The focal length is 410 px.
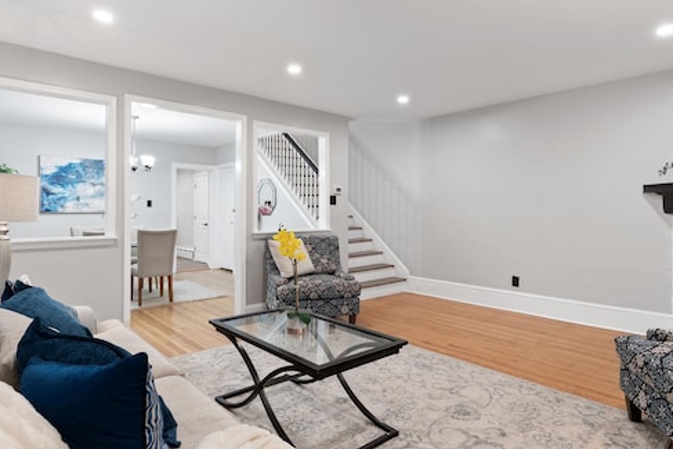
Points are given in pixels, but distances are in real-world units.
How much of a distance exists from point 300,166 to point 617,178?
452 centimetres

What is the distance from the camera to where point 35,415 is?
0.84 metres

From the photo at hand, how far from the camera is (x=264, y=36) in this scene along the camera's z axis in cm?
300

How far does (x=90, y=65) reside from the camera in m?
3.51

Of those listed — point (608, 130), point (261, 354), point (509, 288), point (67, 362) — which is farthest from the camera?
point (509, 288)

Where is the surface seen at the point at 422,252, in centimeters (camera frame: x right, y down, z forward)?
(123, 39, 591)

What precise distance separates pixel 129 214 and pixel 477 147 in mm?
4066

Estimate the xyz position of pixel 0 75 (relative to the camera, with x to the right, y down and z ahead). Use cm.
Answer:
(-257, -115, 312)

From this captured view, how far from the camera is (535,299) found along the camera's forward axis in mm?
4687

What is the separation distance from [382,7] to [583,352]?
3.16 metres

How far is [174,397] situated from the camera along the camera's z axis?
5.35 feet

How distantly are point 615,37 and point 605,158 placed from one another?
4.92 feet

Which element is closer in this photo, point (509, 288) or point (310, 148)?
point (509, 288)

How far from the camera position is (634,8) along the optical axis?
2.54 metres

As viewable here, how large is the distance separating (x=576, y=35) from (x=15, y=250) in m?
4.56

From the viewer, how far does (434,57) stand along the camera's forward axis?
3.40 meters

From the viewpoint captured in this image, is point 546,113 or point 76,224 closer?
point 546,113

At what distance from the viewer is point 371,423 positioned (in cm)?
234

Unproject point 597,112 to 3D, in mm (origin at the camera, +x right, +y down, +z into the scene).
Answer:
(2705, -1164, 4178)

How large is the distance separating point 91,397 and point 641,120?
4.79 m

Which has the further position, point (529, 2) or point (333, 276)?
point (333, 276)

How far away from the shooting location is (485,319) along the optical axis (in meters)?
4.50

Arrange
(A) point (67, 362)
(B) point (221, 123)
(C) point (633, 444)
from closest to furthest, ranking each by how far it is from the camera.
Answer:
(A) point (67, 362), (C) point (633, 444), (B) point (221, 123)
